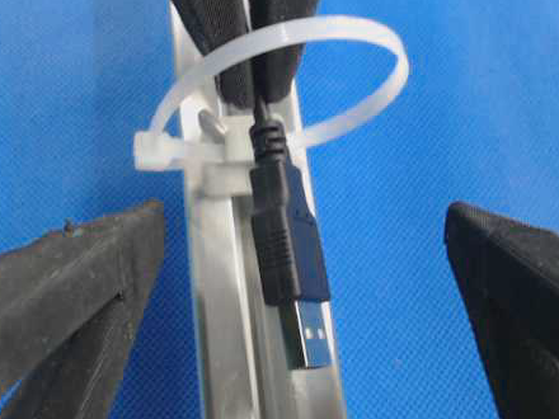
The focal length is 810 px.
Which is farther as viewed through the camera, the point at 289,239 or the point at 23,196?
the point at 23,196

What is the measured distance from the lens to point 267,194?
143mm

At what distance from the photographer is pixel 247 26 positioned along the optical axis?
0.15 meters

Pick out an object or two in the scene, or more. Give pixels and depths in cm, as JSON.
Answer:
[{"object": "plug", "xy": [283, 236], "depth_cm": 13.7}]

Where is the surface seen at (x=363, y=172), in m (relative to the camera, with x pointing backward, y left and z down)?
(-0.218, -0.023, -0.010)

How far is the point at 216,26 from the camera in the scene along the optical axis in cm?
14.2

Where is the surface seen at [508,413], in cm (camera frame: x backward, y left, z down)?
(-12.3, -3.5, 3.1)

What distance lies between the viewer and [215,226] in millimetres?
168

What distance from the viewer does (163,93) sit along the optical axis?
0.23 metres

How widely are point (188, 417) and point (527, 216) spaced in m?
0.10

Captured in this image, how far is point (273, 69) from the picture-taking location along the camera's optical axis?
0.14m

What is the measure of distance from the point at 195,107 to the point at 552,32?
0.13 metres

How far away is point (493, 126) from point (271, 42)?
0.360ft

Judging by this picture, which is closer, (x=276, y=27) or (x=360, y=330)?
(x=276, y=27)

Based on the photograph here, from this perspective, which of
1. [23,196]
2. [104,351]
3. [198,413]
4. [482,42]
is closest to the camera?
[104,351]

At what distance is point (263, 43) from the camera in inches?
5.32

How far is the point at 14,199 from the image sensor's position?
209 millimetres

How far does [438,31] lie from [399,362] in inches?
4.03
